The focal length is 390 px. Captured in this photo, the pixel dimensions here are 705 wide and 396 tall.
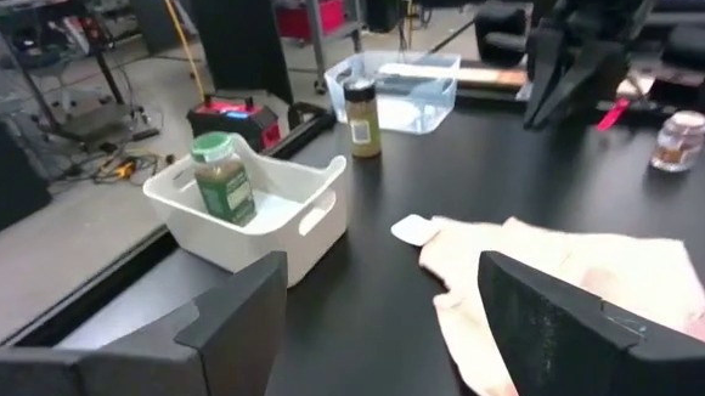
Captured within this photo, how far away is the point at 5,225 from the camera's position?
2.099m

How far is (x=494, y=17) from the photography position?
35.1cm

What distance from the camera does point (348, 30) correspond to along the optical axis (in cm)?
320.5

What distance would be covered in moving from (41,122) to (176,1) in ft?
5.061

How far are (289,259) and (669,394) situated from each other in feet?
1.079

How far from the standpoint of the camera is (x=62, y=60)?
3.189m

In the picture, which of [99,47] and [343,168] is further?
[99,47]

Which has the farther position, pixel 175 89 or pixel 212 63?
pixel 175 89

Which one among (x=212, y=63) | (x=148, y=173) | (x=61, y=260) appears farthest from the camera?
(x=212, y=63)

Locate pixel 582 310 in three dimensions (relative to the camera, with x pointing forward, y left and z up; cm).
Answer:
(6.9, -4.1, -2.0)

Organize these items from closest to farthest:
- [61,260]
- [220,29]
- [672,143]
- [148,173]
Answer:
[672,143]
[61,260]
[148,173]
[220,29]

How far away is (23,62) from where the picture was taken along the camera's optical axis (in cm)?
284.0

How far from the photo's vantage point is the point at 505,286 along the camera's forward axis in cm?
9.0

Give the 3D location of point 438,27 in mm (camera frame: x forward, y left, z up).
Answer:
(4165, -908, 1809)

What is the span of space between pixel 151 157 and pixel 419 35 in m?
2.813

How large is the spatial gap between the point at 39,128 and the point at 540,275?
12.162 ft

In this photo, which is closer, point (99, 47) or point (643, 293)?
point (643, 293)

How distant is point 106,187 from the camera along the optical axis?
2351 millimetres

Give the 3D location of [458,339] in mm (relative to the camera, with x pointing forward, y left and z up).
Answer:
(313, -85, -113)

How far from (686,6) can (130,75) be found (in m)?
4.813

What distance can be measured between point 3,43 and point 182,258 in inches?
125.56

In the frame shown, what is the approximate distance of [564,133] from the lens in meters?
0.560

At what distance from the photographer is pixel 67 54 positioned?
127.04 inches
